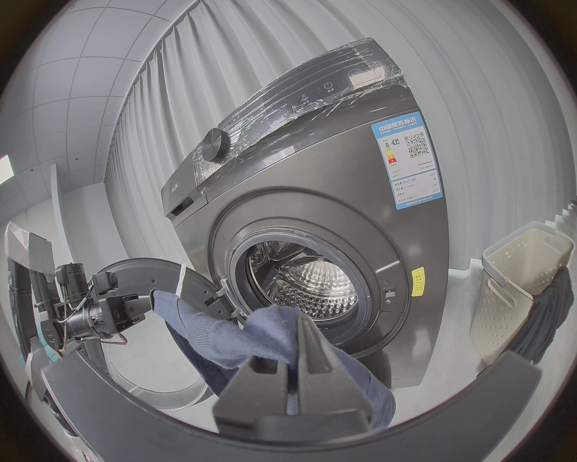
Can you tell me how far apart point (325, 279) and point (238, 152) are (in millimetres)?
534

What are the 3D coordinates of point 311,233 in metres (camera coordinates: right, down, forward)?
(0.036, 0.005, 0.248)

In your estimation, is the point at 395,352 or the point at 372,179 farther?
the point at 395,352

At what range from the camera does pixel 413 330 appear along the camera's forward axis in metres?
0.217

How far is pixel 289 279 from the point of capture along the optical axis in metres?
0.662

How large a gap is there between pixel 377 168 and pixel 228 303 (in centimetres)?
46.0

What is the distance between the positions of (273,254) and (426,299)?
0.576 meters

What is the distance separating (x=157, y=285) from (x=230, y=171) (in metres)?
0.308

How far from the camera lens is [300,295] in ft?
1.835

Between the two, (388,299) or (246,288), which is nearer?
(388,299)

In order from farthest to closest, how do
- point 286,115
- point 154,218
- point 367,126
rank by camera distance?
point 154,218, point 286,115, point 367,126

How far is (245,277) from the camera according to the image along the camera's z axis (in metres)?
0.415

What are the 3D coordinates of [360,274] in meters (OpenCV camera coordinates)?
(0.115, 0.070, 0.232)

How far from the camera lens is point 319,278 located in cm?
60.2

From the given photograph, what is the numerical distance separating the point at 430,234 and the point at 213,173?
1.179ft

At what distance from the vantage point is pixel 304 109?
0.167m

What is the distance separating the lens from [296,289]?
0.590 m

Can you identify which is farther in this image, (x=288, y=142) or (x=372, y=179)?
(x=288, y=142)

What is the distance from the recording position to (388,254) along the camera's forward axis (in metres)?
0.203

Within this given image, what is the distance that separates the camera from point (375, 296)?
236 millimetres

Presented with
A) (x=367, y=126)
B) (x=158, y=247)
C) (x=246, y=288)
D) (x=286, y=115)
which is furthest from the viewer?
(x=158, y=247)

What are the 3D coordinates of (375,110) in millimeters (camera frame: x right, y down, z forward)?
(104, -144, 144)

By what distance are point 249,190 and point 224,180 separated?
5.7 cm
